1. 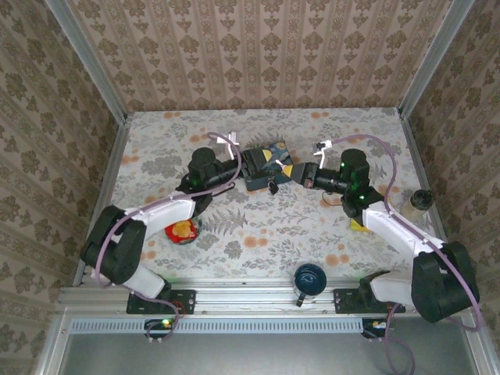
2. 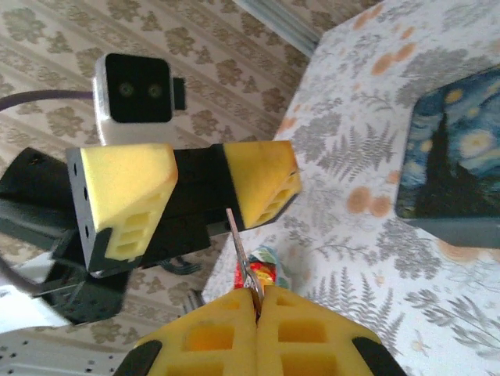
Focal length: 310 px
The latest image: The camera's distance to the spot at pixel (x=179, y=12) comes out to 70.2 centimetres.
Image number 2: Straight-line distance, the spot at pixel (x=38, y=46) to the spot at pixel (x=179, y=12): 30.5 centimetres.
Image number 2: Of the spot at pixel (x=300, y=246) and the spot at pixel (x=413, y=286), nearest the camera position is the spot at pixel (x=413, y=286).
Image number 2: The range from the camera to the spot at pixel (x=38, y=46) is 61.5 centimetres.
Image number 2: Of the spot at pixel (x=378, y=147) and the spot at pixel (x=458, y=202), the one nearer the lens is the spot at pixel (x=458, y=202).
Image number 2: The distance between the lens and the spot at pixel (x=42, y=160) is 22.6 centimetres.
